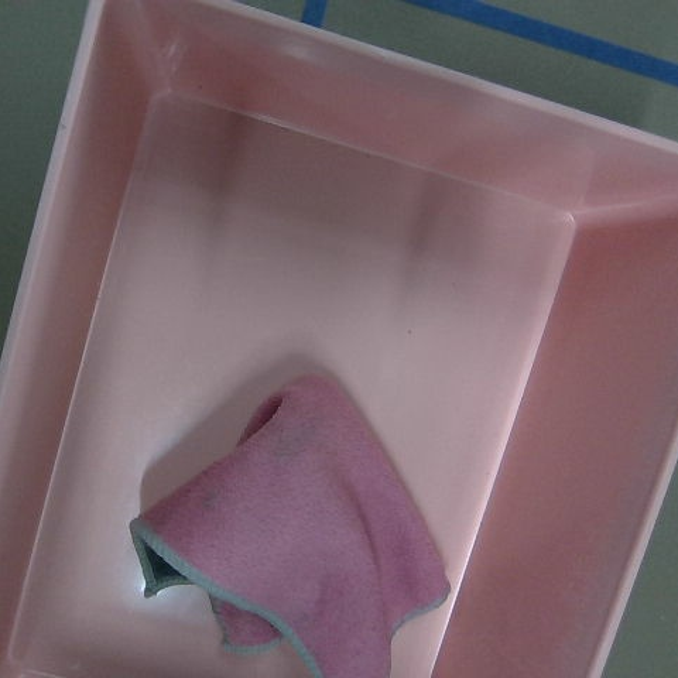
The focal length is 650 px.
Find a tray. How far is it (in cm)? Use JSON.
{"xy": [283, 198], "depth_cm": 32.0}
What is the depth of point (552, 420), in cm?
31.2
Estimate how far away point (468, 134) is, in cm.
26.7
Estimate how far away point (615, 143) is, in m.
0.236
